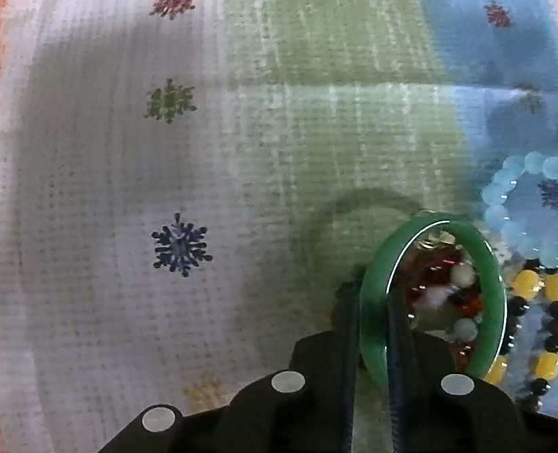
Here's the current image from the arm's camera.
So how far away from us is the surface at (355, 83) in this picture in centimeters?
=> 17.9 centimetres or so.
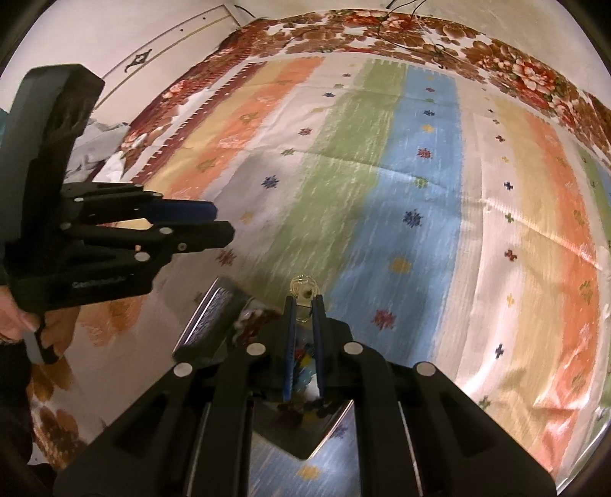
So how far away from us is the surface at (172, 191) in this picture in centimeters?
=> 34.2 centimetres or so.
